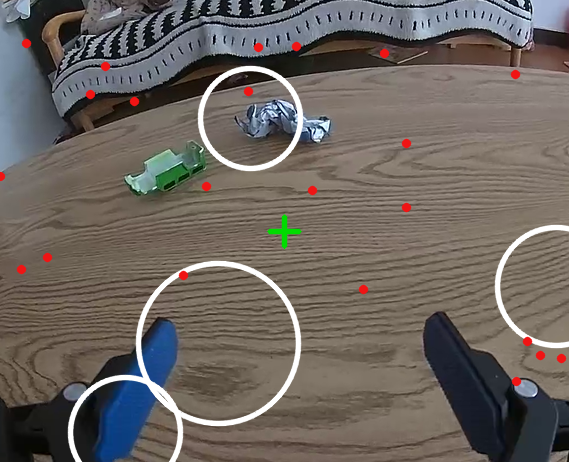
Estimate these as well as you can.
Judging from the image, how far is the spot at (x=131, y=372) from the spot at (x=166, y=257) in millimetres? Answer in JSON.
{"value_mm": 191}
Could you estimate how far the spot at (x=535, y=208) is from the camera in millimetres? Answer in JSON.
{"value_mm": 220}
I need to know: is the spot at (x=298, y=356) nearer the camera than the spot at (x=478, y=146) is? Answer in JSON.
{"value": true}
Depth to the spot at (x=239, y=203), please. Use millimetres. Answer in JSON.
{"value_mm": 286}
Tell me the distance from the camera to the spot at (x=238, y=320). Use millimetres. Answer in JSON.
{"value_mm": 216}
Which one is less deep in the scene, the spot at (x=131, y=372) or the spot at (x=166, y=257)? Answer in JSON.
{"value": "spot at (x=131, y=372)"}
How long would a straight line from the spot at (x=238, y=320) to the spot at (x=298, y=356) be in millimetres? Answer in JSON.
{"value_mm": 48}
